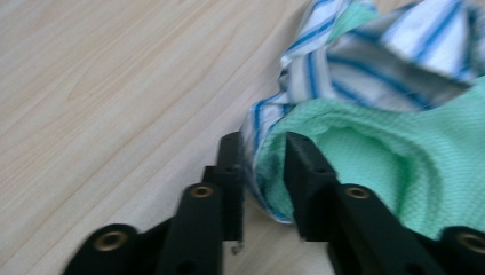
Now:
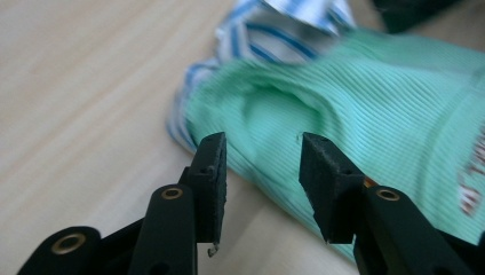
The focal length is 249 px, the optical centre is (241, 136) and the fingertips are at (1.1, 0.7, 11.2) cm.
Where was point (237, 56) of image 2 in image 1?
[314, 95]
